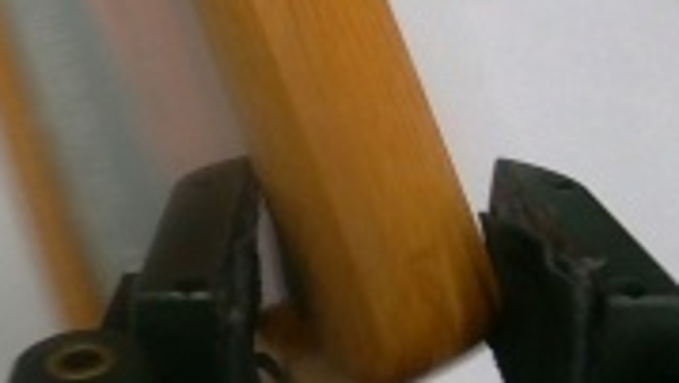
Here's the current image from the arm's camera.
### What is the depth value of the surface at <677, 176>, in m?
Roughly 0.339 metres

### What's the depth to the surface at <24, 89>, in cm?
Roughly 18.6 centimetres

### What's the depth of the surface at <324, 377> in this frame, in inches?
Roughly 3.8 inches

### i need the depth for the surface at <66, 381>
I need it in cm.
Roughly 6.7 centimetres

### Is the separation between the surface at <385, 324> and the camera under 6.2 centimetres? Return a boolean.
False

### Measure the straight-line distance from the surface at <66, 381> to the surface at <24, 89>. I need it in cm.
Roughly 13.5 centimetres

